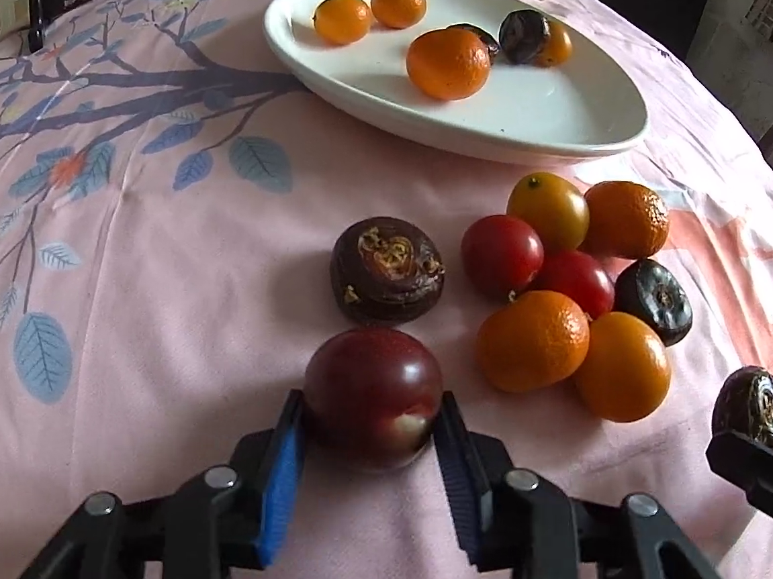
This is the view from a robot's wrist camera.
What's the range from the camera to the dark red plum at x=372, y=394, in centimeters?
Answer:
9.9 cm
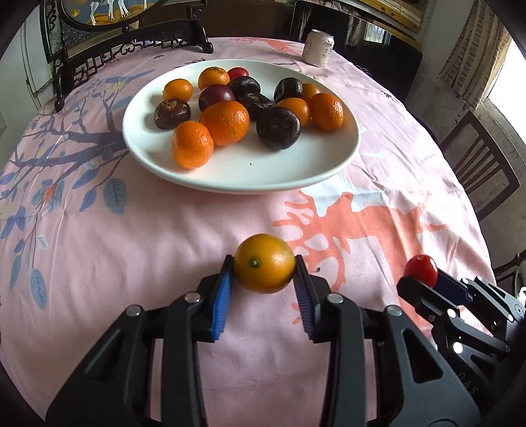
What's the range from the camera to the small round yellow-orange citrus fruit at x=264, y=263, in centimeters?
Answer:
10.0 cm
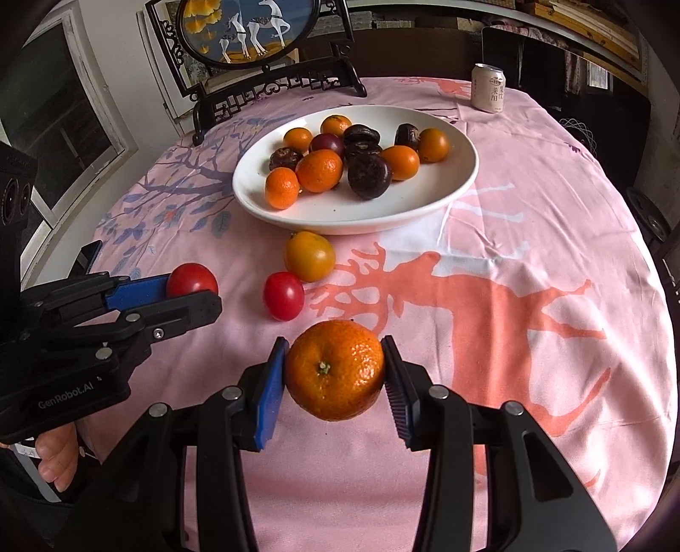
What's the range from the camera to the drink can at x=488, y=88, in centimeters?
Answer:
30.5 cm
